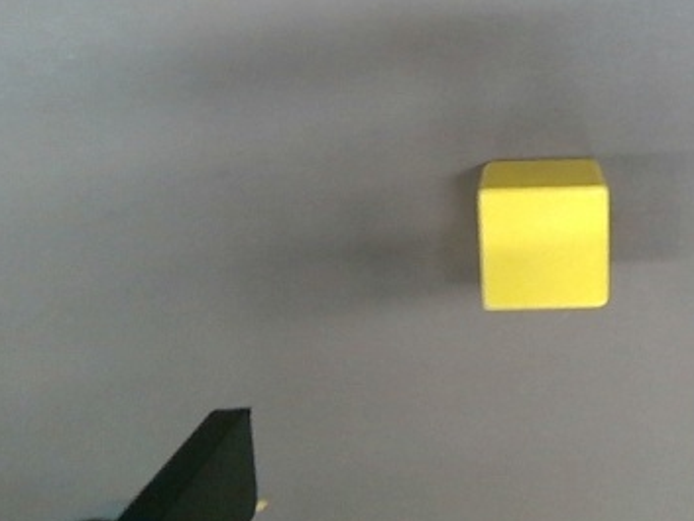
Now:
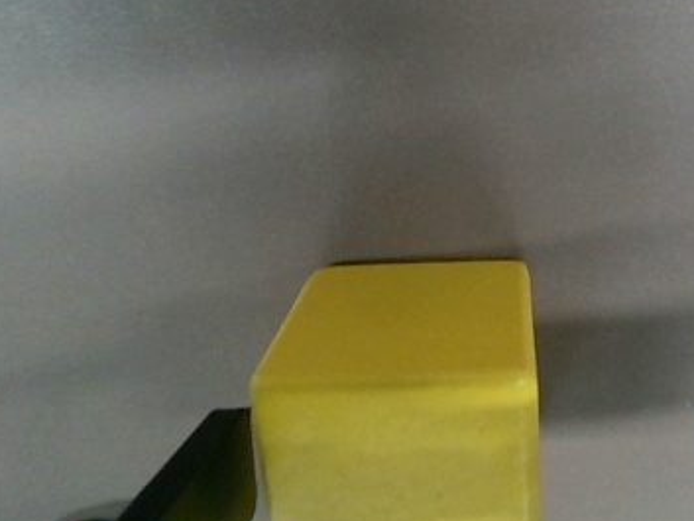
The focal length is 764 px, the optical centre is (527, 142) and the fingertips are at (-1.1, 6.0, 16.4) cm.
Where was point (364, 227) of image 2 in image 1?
[509, 144]
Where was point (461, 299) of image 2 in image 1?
[565, 172]
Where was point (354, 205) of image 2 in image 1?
[505, 133]
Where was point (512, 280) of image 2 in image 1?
[590, 164]
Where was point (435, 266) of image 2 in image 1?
[547, 163]
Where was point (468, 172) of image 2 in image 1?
[566, 115]
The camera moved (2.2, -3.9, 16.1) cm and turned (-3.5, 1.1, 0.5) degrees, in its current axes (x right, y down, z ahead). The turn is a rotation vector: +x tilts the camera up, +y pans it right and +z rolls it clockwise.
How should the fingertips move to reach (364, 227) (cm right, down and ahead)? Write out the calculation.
Match in image 1: (509, 144)
Lens distortion: small
With the camera's turn undone = (509, 144) rotated by (3.5, -1.1, -0.5) degrees = (494, 97)
Parallax in x = 494 - 364 = 130 px
Pixels from centre = 494 - 527 = -33 px
Depth = (focal length * move right - pixels from centre * move ahead) / parallax = (764 * 2.2 - (-33) * 16.1) / 130 = (1680.8 - (-531.3)) / 130 = 2212.1 / 130 = 17.0 cm
Right of the camera = (x - centre x) * depth / focal length = (364 - 527) * 17.0 / 764 = -3.6 cm
Down from the camera = (y - centre y) * depth / focal length = (227 - 142) * 17.0 / 764 = 1.9 cm
Offset = (right, down, depth) - fingertips = (-3.6, 1.9, 17.0) - (-1.1, 6.0, 16.4) = (-2.5, -4.1, 0.6) cm
Is that point where the fingertips would close? no
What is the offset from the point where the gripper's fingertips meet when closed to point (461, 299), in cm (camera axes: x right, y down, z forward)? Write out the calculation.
Match in image 1: (565, 172)
Lens distortion: small
With the camera's turn undone = (565, 172) rotated by (3.5, -1.1, -0.5) degrees = (550, 125)
Parallax in y = 125 - 299 = -174 px
Pixels from centre = 125 - 142 = -17 px
Depth = (focal length * move down - pixels from centre * move ahead) / parallax = (764 * (-3.9) - (-17) * 16.1) / (-174) = (-2979.6 - (-273.7)) / (-174) = -2705.9 / (-174) = 15.6 cm
Right of the camera = (x - centre x) * depth / focal length = (461 - 527) * 15.6 / 764 = -1.3 cm
Down from the camera = (y - centre y) * depth / focal length = (299 - 142) * 15.6 / 764 = 3.2 cm
Offset = (right, down, depth) - fingertips = (-1.3, 3.2, 15.6) - (-1.1, 6.0, 16.4) = (-0.2, -2.8, -0.8) cm
Is that point where the fingertips would close? no
